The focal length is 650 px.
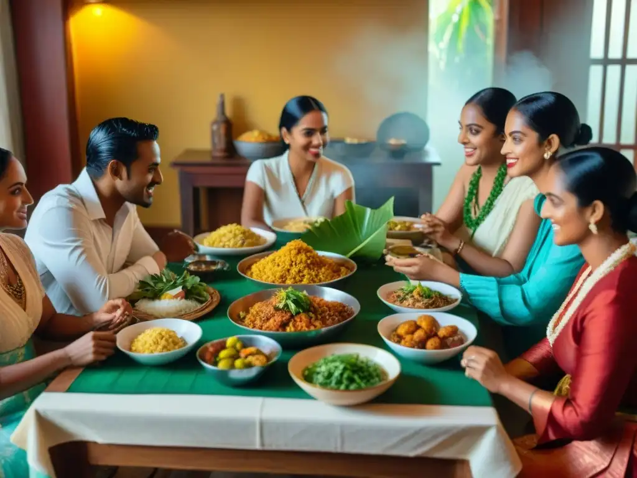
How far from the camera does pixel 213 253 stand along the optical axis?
264 centimetres

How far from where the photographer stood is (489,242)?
2.67m

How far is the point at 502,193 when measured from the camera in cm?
265

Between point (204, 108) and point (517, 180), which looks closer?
point (517, 180)

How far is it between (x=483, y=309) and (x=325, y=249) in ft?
2.35

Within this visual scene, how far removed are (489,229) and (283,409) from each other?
1537 mm

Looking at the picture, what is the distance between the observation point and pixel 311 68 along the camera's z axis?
4734 millimetres

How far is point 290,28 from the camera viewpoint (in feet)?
15.4

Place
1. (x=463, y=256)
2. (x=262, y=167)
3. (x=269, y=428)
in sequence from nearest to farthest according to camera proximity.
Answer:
(x=269, y=428) < (x=463, y=256) < (x=262, y=167)

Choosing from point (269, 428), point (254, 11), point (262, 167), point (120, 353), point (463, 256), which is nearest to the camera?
point (269, 428)

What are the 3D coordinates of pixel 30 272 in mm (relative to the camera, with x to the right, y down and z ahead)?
(-878, 103, 1971)

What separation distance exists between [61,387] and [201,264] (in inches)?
35.9

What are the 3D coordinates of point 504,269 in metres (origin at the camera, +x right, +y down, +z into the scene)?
(0.70, 0.11, 2.45)

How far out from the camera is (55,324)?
2.01 metres

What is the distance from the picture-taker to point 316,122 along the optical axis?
3365 mm

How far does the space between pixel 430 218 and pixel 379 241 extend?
34 centimetres

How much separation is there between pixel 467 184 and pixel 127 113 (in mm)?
2915

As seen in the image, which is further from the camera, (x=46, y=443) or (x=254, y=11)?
(x=254, y=11)

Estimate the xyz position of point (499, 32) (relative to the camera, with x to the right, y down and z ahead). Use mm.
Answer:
(1260, -1438, 4504)

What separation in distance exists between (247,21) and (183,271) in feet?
9.25

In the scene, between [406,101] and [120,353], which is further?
[406,101]

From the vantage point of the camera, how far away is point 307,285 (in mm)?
2078

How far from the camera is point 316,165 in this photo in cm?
356
